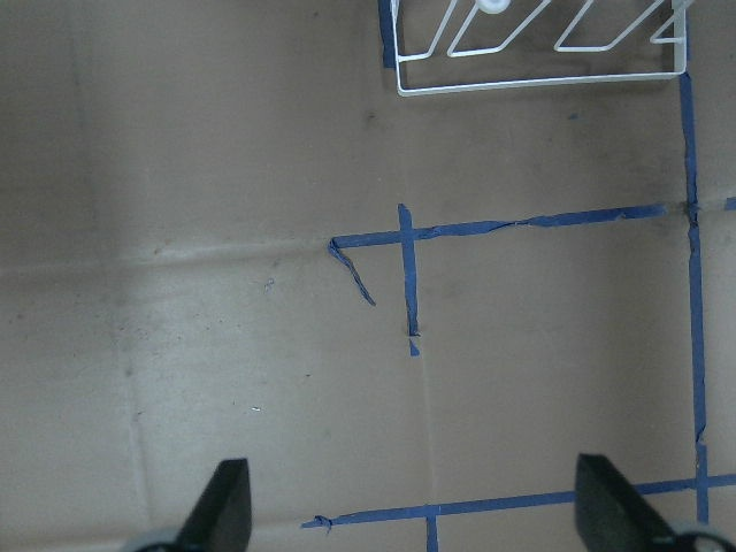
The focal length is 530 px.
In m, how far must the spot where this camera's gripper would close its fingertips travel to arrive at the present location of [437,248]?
0.301

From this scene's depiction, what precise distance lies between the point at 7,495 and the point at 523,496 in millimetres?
451

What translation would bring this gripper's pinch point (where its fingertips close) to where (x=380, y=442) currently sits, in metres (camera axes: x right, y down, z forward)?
(-0.003, 0.086, 0.302)

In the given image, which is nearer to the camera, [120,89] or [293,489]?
[120,89]

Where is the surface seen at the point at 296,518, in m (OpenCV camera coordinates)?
(-0.065, 0.212, 0.468)

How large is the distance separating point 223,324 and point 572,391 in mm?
303

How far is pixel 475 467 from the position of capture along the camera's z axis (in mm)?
465

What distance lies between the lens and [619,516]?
0.389 feet

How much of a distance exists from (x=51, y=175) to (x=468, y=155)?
0.343m

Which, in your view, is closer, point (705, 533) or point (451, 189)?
point (451, 189)

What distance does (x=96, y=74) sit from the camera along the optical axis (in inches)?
16.95

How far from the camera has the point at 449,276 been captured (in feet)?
1.474

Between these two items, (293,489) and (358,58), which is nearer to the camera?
(358,58)

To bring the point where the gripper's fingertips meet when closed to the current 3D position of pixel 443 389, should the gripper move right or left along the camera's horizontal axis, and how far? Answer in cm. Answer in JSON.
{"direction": "right", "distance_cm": 5.1}

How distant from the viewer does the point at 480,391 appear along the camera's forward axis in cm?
45.9

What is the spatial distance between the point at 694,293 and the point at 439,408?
0.237 metres

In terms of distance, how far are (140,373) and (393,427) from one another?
22.0cm

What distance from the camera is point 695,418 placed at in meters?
0.463

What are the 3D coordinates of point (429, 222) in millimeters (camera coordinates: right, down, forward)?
(49, -45, 445)

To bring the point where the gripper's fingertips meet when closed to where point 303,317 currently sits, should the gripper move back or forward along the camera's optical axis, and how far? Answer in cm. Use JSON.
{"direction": "forward", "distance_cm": 29.1}

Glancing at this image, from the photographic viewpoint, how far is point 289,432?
46.1 cm

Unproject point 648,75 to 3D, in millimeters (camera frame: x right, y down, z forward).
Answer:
(225, -163, 431)

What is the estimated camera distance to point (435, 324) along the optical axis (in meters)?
0.453

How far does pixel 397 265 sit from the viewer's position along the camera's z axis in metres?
0.448

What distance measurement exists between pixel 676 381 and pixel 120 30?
548mm
